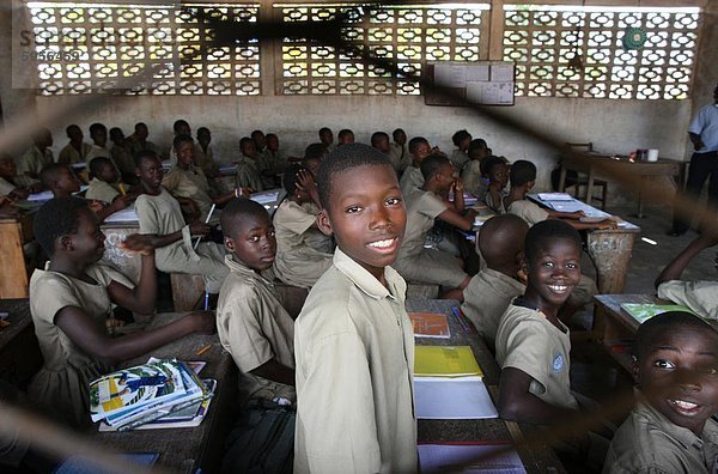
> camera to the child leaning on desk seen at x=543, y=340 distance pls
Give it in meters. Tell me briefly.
The depth is 1.8 m.
